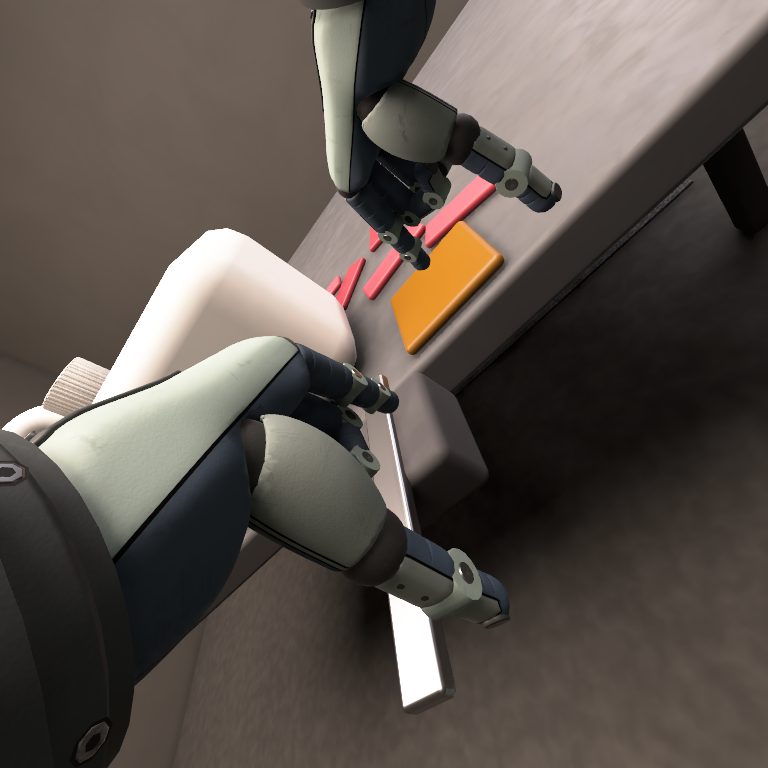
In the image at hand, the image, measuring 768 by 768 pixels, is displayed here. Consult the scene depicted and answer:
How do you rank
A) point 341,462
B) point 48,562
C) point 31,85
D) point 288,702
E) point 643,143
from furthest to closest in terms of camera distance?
1. point 31,85
2. point 288,702
3. point 643,143
4. point 341,462
5. point 48,562

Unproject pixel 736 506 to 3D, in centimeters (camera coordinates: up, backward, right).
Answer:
(-22.5, -69.9, 64.6)

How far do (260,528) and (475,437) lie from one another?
4.165 ft

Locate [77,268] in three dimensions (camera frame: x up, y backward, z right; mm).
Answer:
(704, -2324, -1868)

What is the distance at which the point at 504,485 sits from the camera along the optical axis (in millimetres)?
1112

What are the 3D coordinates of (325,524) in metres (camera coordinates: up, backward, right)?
(-0.029, -0.080, -0.012)

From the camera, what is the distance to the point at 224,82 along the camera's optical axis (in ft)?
6.216

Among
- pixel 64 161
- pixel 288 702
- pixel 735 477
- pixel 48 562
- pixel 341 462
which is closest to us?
pixel 48 562

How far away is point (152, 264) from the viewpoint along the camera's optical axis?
2.363 metres

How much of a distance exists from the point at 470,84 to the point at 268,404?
87.3cm

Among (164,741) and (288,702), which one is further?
(164,741)

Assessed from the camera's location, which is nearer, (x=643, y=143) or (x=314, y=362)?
(x=314, y=362)

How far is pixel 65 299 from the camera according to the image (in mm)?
2425

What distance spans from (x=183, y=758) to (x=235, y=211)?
2799 mm

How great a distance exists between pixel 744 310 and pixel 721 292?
0.077 meters

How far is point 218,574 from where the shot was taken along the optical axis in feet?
0.213

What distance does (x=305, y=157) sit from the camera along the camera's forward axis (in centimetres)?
212.6

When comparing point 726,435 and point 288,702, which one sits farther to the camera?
point 288,702

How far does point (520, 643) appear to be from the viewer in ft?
2.872

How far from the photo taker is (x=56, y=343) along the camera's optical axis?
2.591 m

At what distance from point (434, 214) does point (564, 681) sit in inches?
36.52

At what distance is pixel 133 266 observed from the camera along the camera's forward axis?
2.357 m

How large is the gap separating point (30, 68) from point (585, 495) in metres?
2.888
